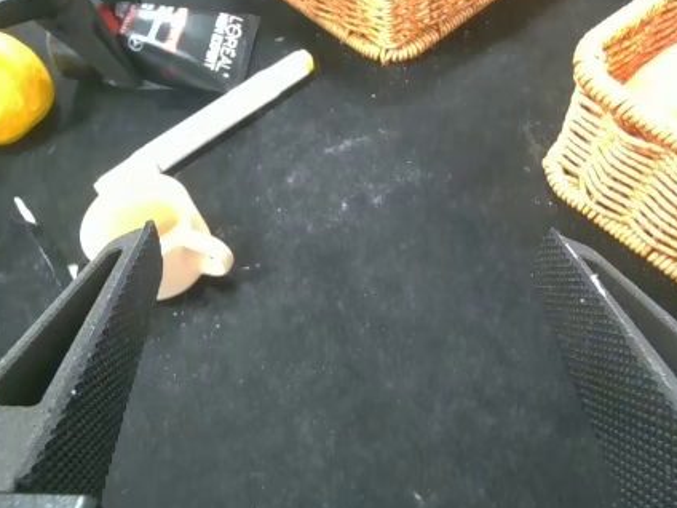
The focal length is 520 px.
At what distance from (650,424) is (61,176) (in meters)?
0.334

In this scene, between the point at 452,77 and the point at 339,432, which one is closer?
the point at 339,432

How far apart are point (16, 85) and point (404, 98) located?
0.243m

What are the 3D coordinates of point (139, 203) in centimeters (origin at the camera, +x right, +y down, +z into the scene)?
(-9.9, -2.5, 25.3)

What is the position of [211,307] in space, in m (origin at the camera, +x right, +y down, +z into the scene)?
(-0.064, 0.027, 0.256)

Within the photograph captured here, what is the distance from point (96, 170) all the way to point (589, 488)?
12.11 inches

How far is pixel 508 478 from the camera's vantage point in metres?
0.199

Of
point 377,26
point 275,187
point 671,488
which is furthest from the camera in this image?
point 377,26

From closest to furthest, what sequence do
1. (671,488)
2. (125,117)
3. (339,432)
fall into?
(671,488), (339,432), (125,117)

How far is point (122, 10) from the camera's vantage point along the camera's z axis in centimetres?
33.3

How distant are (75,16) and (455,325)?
0.880 feet

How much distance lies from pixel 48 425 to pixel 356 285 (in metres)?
0.187

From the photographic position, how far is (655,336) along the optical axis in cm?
9.3

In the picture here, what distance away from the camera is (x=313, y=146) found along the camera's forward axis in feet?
0.989

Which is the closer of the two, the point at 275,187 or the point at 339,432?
the point at 339,432

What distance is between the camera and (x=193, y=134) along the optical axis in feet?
1.010

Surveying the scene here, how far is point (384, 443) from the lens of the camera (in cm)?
21.1

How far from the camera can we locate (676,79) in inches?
7.77

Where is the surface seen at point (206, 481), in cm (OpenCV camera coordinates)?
(-5.6, 9.6, 21.2)

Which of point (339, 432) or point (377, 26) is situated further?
point (377, 26)

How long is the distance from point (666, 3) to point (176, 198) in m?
0.229

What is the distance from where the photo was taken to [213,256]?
239 millimetres

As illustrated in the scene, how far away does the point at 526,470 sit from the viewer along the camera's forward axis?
19.9cm
